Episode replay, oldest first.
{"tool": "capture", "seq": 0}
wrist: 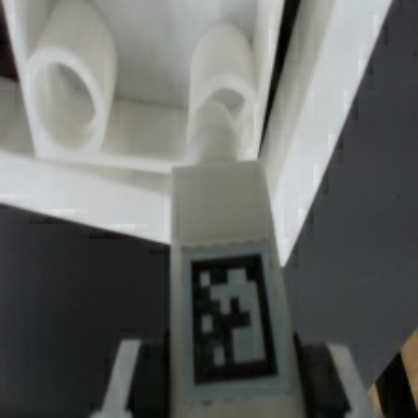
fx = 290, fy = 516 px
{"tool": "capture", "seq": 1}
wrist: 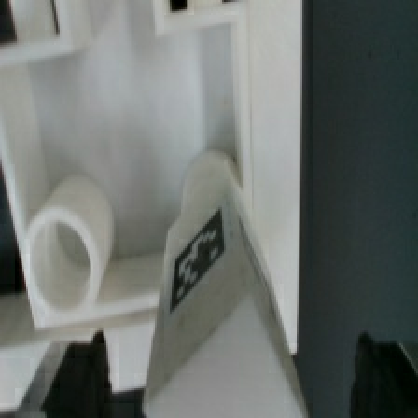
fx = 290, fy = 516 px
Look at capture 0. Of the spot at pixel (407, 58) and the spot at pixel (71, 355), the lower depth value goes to the spot at pixel (407, 58).
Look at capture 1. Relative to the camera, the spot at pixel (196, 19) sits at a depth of 11.5 cm.
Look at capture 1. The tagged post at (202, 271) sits 8.8 cm from the camera.
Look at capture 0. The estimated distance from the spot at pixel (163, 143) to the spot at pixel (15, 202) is 7.6 cm.
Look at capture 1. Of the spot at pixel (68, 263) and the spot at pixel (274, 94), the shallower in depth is the spot at pixel (274, 94).
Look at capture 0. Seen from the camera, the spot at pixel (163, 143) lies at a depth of 13.9 cm.
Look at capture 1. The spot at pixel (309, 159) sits 15.6 cm from the camera.
